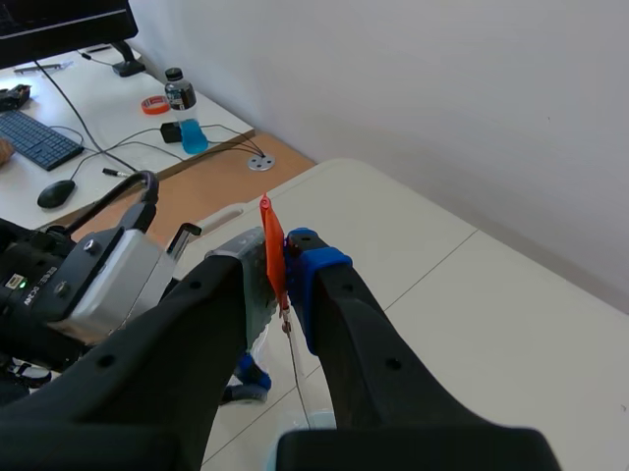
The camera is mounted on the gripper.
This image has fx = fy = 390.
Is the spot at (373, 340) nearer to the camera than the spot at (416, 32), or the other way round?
The spot at (373, 340), I think.
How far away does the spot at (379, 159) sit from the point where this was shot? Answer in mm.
Roughly 841 millimeters from the viewpoint.
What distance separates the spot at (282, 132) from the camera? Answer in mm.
Close to 1082 millimeters.
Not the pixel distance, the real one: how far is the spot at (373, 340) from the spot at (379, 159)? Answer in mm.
It comes to 800 millimeters.
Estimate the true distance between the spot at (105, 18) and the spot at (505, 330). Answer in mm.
I'd say 1387 millimeters.
